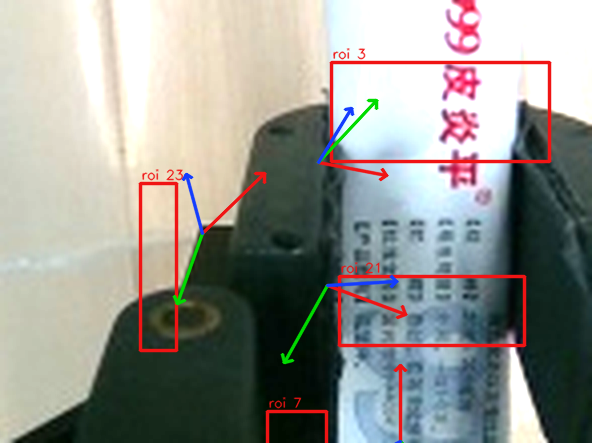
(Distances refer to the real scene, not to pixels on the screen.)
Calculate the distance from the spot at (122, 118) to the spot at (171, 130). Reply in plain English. Best guess: 1.1 centimetres.
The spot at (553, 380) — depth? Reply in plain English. I'd say 8.3 centimetres.
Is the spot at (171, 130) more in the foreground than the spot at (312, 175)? No
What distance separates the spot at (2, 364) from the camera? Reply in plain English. It's about 20.4 centimetres away.
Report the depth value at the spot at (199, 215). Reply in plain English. Around 20.2 centimetres.
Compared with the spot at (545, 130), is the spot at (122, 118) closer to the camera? No
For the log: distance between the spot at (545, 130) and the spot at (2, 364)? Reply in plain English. Just about 14.9 centimetres.
